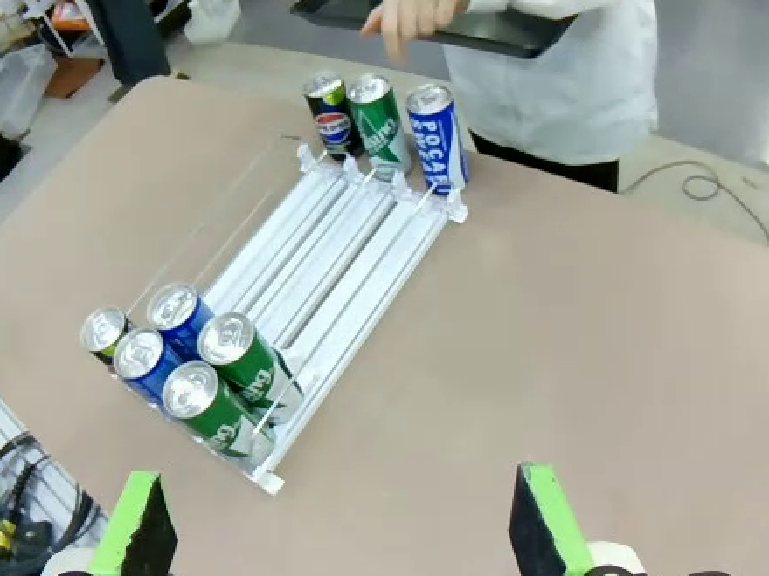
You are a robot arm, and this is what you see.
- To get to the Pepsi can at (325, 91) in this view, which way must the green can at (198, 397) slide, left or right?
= right
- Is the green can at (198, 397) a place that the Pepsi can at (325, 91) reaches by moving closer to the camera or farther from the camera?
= closer
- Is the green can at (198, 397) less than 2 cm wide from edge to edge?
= No
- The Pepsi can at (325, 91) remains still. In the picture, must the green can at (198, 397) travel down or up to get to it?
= up
